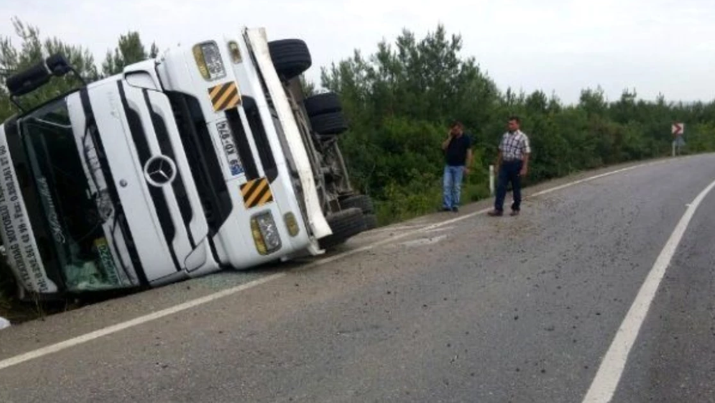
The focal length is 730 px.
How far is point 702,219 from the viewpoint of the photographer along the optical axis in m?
10.4

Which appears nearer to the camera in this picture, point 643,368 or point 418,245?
point 643,368

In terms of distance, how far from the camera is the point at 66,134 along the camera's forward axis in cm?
632

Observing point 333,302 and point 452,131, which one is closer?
point 333,302

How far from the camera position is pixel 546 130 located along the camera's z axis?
22342 mm

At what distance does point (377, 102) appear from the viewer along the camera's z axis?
24134 millimetres

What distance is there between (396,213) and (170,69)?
307 inches

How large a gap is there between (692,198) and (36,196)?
11.4 m

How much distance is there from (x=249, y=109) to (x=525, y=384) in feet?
11.6

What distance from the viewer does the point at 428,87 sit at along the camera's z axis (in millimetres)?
25135

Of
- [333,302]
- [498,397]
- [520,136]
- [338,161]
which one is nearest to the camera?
[498,397]

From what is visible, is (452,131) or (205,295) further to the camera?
(452,131)

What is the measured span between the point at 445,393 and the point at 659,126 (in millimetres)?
41275

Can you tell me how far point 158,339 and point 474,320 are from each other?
87.8 inches

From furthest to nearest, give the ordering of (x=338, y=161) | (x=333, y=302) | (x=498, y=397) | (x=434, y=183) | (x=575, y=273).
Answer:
(x=434, y=183) → (x=338, y=161) → (x=575, y=273) → (x=333, y=302) → (x=498, y=397)

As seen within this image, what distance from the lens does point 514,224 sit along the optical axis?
33.6 feet

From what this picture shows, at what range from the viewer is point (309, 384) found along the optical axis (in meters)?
4.08

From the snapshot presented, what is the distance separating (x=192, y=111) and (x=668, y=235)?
5990 millimetres

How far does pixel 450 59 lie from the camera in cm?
2538

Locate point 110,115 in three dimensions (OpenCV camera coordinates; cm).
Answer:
(-211, -74, 623)

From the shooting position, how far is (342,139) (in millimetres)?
18675

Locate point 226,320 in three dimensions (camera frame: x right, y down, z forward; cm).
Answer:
(-95, 86, 529)

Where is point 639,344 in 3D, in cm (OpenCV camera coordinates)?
(186, 94, 477)
